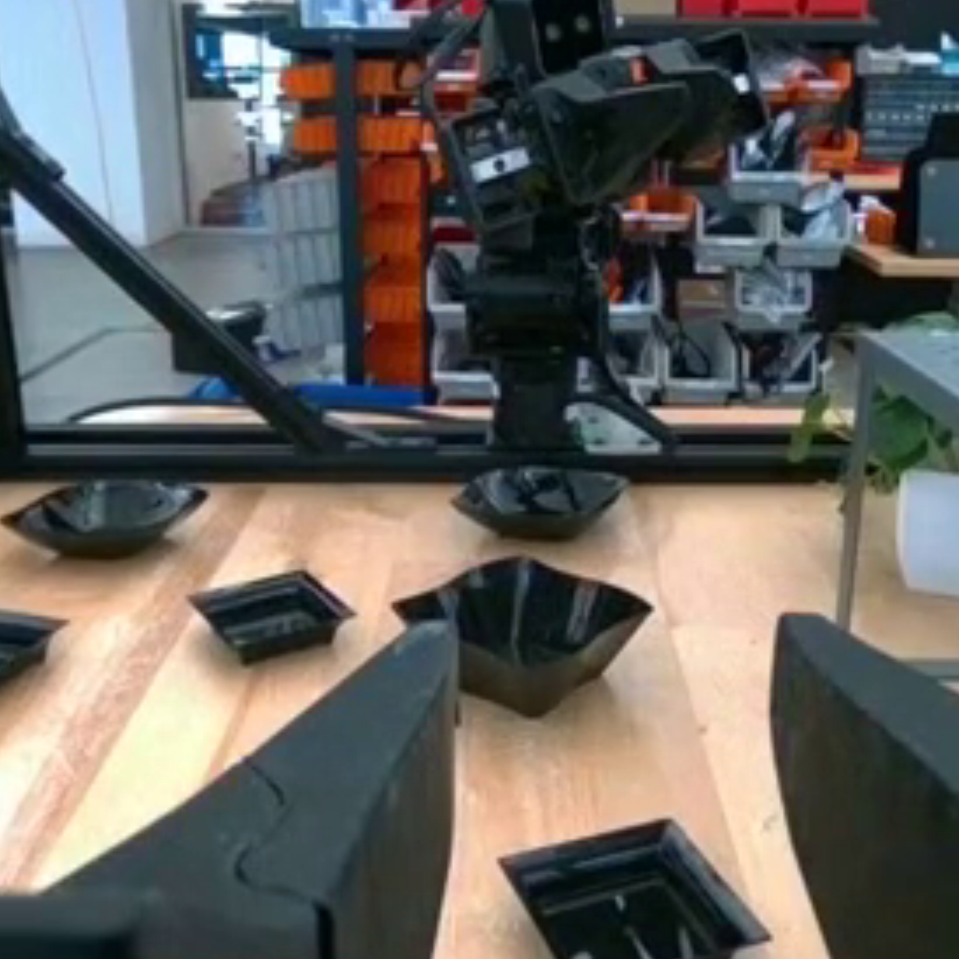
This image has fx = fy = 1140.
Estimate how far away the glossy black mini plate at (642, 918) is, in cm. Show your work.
Real span ≈ 5.9 cm
Opposite edges: (540, 935), (722, 882)
Apparent span = √((722 − 540)² + (935 − 882)²) = 190 px
Distance from the camera = focal length × real span ÷ apparent span = 1140 × 5.9 ÷ 190 = 35.4 cm
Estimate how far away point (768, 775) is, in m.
0.430
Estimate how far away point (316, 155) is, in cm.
288.1
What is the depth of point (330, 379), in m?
2.977
